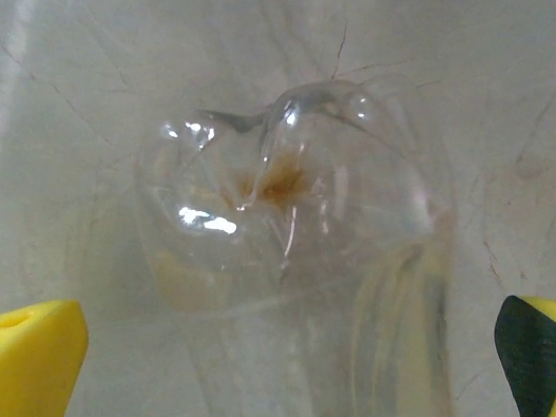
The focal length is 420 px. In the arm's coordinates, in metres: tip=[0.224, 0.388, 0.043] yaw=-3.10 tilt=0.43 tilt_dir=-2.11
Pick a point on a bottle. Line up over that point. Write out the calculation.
Bottle: at (295, 221)
Going straight down, the gripper lands at: (268, 278)
Error right in the image ≈ 0.008 m
Error up in the image ≈ 0.016 m
Image right, in the arm's axes = (cos(yaw), sin(yaw)) = (cos(-3.10), sin(-3.10)) = (-0.999, -0.042)
Image up, in the arm's axes = (-sin(yaw), cos(yaw)) = (0.042, -0.999)
Move = error right × image right + error up × image up = 0.008 × (-0.999, -0.042) + 0.016 × (0.042, -0.999) = (-0.007, -0.016) m
Goal = tip + move = (0.224, 0.388) + (-0.007, -0.016) = (0.217, 0.372) m
Distance to move = √((-0.007)² + (-0.016)²) = 0.017 m
Lined up to begin with (within 0.02 m)? 0.017 < 0.02, so yes
